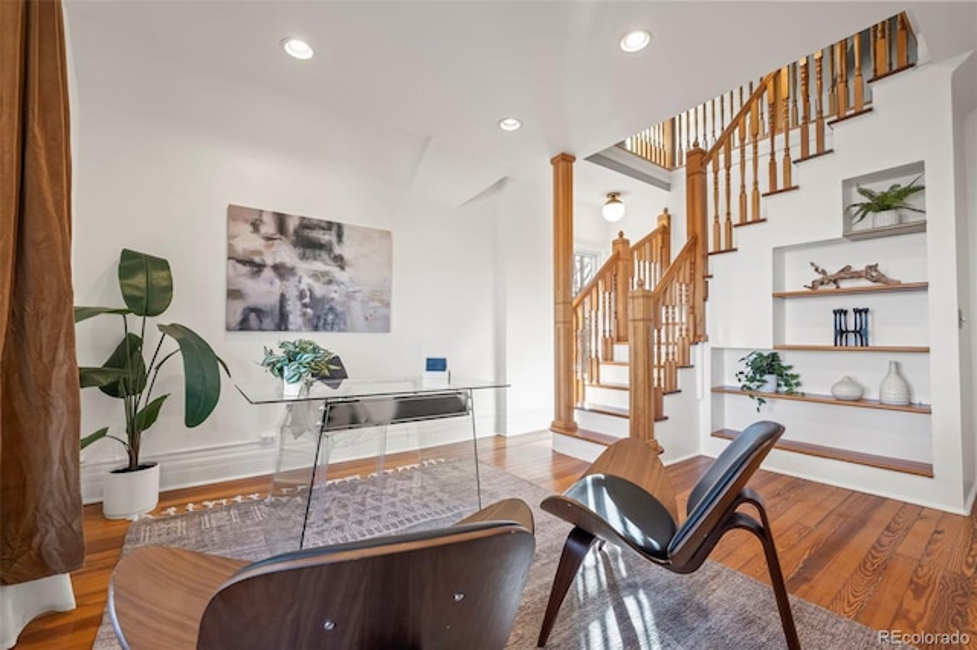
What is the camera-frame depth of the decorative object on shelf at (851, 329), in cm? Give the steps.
Opposite edges: (855, 307), (855, 346)
Real size across the line of sight ~ 30.1 cm
Size in the image = 346 - 307 = 39 px
Focal length ~ 410 px
Depth = focal length * real size / size in the image = 410 * 30.1 / 39 = 316.4 cm
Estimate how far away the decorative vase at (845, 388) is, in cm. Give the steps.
Opposite edges: (830, 389), (864, 389)
Real size across the line of sight ~ 26.0 cm
Size in the image = 864 - 830 = 34 px
Depth = focal length * real size / size in the image = 410 * 26.0 / 34 = 313.5 cm
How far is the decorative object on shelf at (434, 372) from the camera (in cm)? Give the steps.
Opposite edges: (436, 356), (436, 387)
Real size across the line of sight ~ 19.4 cm
Size in the image = 387 - 356 = 31 px
Depth = focal length * real size / size in the image = 410 * 19.4 / 31 = 256.6 cm
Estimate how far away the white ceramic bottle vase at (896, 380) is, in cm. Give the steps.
Opposite edges: (895, 361), (895, 405)
Real size across the line of sight ~ 31.7 cm
Size in the image = 405 - 361 = 44 px
Depth = focal length * real size / size in the image = 410 * 31.7 / 44 = 295.4 cm
